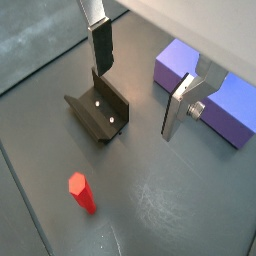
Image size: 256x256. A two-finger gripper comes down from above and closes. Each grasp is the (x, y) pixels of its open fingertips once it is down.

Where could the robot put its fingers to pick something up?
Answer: [[69, 207], [95, 179]]

